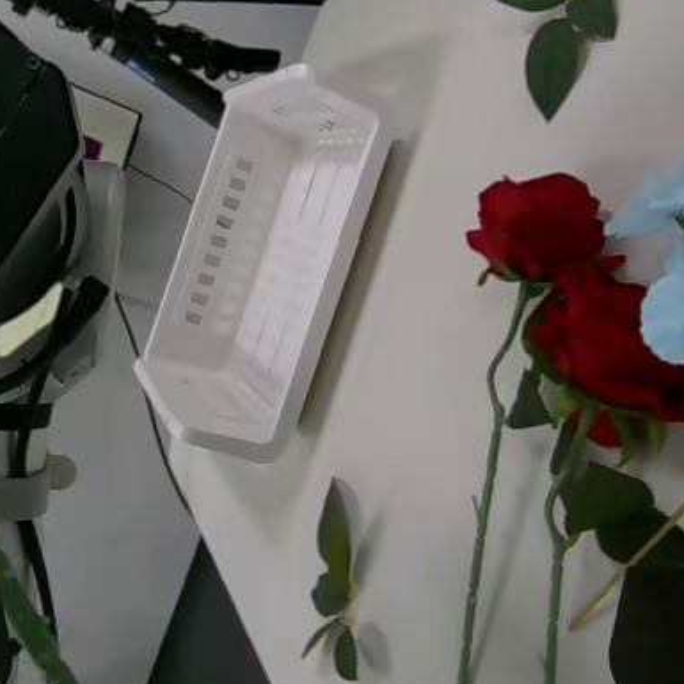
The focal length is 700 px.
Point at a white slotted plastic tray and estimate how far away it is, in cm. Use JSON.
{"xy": [269, 258], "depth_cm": 86.6}
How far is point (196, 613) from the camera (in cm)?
247.2
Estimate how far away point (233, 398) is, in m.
0.78
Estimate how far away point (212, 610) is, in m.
2.37
